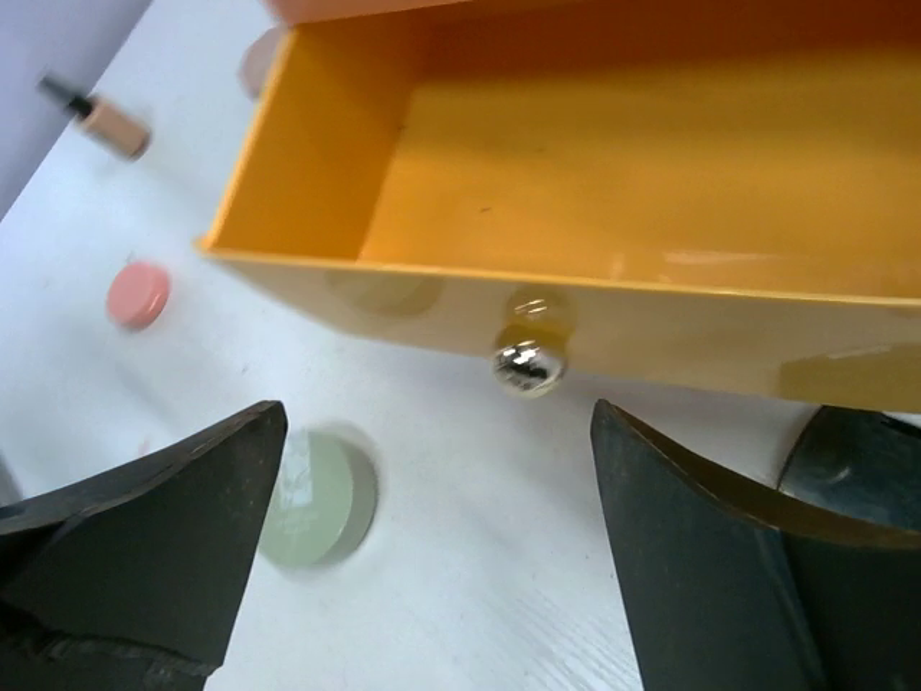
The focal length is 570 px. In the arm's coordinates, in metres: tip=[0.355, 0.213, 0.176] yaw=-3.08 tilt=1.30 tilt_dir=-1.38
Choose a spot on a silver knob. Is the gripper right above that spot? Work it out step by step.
Silver knob: at (528, 370)
Spot straight below the gripper: (572, 495)
Gap right in the picture ≈ 0.021 m, after correcting for the viewing angle (in raw pixels, the point is left of the landing spot)
Gap up in the picture ≈ 0.015 m
Picture right, in the arm's axes = (cos(yaw), sin(yaw)) = (cos(-3.08), sin(-3.08)) = (-0.998, -0.062)
Picture up, in the arm's axes = (-sin(yaw), cos(yaw)) = (0.062, -0.998)
Move = gap right * picture right + gap up * picture up = 0.021 * (-0.998, -0.062) + 0.015 * (0.062, -0.998) = (-0.020, -0.016) m
Goal = tip + move = (0.355, 0.213) + (-0.020, -0.016) = (0.335, 0.197) m
Length of the move = sqrt((-0.020)^2 + (-0.016)^2) = 0.026 m
Lined up (within 0.02 m)? 0.026 >= 0.02, so no
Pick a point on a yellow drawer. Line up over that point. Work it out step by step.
Yellow drawer: at (667, 190)
Spot straight below the gripper: (572, 495)
Gap right in the picture ≈ 0.065 m
Gap up in the picture ≈ 0.089 m
Picture right, in the arm's axes = (cos(yaw), sin(yaw)) = (cos(-3.08), sin(-3.08)) = (-0.998, -0.062)
Picture up, in the arm's axes = (-sin(yaw), cos(yaw)) = (0.062, -0.998)
Move = gap right * picture right + gap up * picture up = 0.065 * (-0.998, -0.062) + 0.089 * (0.062, -0.998) = (-0.059, -0.093) m
Goal = tip + move = (0.355, 0.213) + (-0.059, -0.093) = (0.296, 0.120) m
Length of the move = sqrt((-0.059)^2 + (-0.093)^2) = 0.110 m
Lined up before moving (within 0.02 m)? 0.110 >= 0.02, so no
